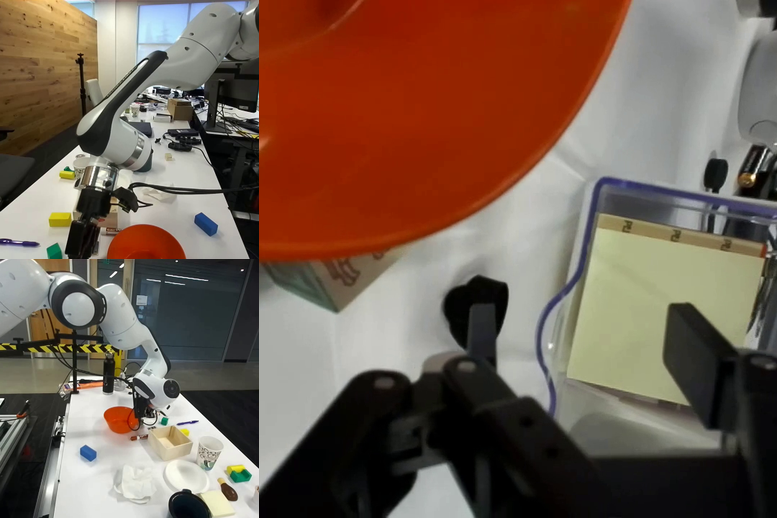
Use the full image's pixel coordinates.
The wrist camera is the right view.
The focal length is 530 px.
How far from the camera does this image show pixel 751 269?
0.241 metres

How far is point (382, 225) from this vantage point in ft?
0.293

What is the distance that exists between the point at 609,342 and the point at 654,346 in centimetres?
2.1

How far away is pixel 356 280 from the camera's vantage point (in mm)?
133

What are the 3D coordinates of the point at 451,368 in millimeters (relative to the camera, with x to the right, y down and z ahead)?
(-16, 26, 122)

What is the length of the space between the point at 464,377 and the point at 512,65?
7.8cm

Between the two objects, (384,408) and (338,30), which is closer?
(384,408)

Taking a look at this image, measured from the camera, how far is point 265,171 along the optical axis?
9.9 centimetres

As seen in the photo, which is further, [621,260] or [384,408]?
[621,260]

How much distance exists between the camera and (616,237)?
0.826ft

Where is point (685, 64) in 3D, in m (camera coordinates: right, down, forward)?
(0.103, -0.121, 0.335)

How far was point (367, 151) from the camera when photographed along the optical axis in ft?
0.373

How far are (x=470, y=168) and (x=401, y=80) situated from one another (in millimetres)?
42

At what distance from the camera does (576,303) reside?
26.5cm

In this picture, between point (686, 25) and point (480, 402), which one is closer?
point (480, 402)

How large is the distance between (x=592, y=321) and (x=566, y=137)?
9.0cm

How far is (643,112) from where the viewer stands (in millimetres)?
307
